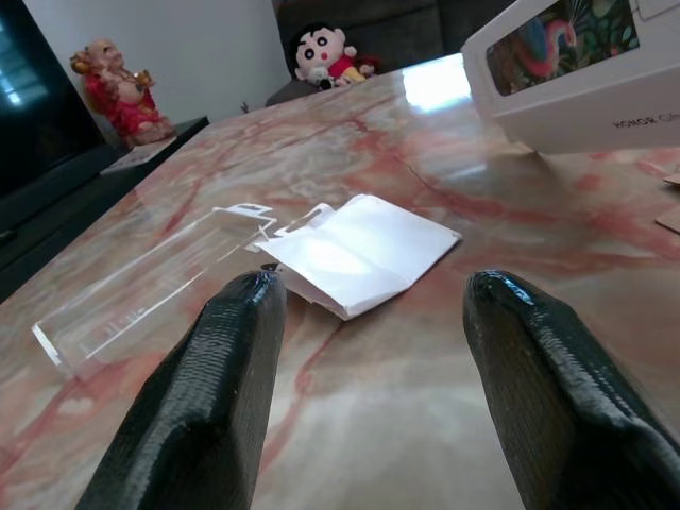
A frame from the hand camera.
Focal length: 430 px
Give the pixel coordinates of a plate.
There isn't a plate in this view.

camera to the spot at [196, 167] distance pls
The camera is 0.615 m from the spot at [196, 167].

Does this frame include the paper? Write 1 for yes and 0 for no.
1

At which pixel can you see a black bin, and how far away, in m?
I can't spot any black bin.

